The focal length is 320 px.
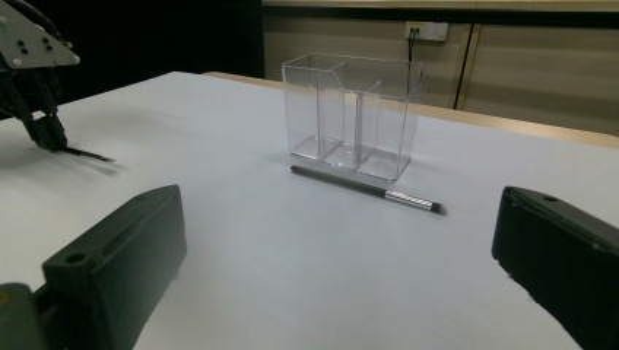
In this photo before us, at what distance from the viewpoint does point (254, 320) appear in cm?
19.0

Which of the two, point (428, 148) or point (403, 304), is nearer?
point (403, 304)

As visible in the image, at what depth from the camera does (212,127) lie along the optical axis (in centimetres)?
44.0

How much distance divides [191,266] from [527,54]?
148.8 centimetres

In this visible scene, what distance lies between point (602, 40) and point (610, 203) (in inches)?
49.06

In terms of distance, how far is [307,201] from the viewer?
28.7cm

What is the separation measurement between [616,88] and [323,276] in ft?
4.91

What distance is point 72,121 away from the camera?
47.4 centimetres

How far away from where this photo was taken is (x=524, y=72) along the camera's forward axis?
1.27 meters

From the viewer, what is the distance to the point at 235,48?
4.512 ft

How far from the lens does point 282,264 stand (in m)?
0.23

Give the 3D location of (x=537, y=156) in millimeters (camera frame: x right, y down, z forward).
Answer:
(247, -19, 339)

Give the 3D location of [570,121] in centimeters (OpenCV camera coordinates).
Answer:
(105.1, -21.1, 126.5)

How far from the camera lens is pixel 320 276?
0.708ft

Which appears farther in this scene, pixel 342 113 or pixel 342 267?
pixel 342 113

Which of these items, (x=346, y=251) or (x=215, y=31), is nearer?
(x=346, y=251)

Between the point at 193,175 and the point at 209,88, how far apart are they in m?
0.31

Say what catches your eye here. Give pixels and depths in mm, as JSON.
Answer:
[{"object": "holder", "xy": [352, 113], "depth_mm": 294}]
